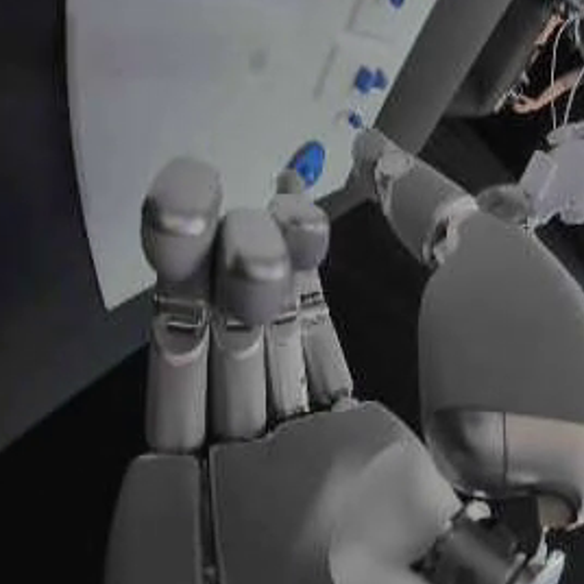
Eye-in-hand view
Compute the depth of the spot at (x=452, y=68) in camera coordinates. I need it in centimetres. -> The spot at (x=452, y=68) sits about 46.6 centimetres away.
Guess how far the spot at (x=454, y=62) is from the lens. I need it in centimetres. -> The depth is 45.2 centimetres.
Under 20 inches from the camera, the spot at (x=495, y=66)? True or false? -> false
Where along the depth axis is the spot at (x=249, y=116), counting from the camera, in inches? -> The camera is 9.0 inches from the spot at (x=249, y=116).
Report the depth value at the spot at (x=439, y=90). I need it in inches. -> About 20.0 inches from the camera.
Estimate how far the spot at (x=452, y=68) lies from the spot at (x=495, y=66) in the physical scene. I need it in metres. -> That's roughly 0.875 metres.
